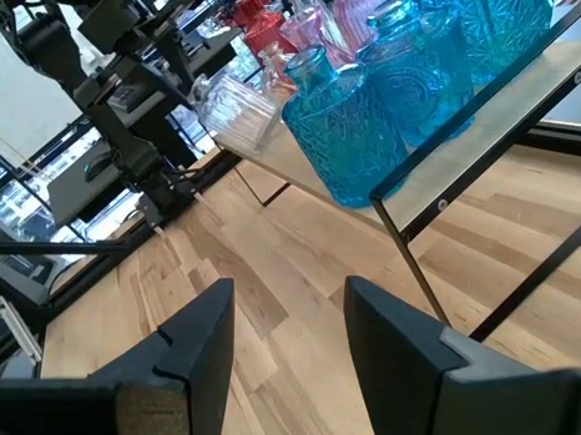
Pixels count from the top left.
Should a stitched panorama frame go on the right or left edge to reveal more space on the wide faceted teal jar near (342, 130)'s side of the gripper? right
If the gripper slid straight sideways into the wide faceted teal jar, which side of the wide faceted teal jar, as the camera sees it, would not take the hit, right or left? right
